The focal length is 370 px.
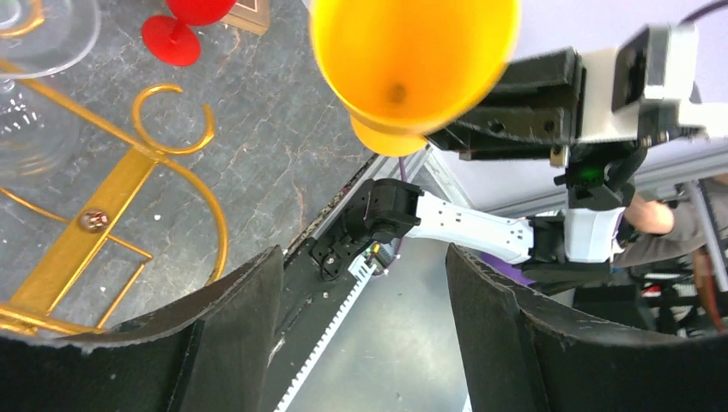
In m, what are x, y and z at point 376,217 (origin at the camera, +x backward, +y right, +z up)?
(-0.529, 0.009, -0.014)

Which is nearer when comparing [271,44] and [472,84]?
[472,84]

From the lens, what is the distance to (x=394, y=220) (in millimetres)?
524

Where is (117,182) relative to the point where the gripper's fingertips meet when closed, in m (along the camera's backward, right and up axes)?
(-0.004, -0.103, 0.029)

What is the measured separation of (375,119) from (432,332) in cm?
64.0

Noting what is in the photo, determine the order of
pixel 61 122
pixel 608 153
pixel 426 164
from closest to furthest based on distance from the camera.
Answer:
pixel 61 122 < pixel 608 153 < pixel 426 164

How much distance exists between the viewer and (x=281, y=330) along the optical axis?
526 millimetres

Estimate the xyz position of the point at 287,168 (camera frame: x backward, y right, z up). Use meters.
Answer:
(-0.596, -0.133, 0.063)

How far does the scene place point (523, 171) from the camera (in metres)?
0.77

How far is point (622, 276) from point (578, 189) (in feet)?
12.37

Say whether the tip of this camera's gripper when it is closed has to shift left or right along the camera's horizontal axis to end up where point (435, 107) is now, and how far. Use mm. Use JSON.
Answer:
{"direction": "right", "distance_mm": 30}

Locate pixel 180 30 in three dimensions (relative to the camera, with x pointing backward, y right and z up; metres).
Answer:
(-0.524, -0.269, 0.252)

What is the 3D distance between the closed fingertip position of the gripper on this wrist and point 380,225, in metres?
0.39

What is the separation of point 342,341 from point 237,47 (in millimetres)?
493

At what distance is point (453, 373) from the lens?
28.72 inches

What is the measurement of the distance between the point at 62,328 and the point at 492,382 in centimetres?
14.2

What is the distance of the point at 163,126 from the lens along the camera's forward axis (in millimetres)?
487

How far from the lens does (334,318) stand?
1.921ft

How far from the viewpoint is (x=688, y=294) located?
299.8cm

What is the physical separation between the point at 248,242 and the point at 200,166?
12.2cm

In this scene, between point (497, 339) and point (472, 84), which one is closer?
point (497, 339)

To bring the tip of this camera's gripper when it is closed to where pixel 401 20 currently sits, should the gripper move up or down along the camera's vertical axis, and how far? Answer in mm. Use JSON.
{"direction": "up", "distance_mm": 101}

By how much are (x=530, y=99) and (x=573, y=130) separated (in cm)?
3.6

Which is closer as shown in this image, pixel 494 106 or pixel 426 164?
pixel 494 106

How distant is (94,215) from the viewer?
0.14 m

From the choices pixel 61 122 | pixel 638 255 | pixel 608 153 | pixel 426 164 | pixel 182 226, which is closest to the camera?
pixel 61 122

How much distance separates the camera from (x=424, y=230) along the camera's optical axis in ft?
1.77
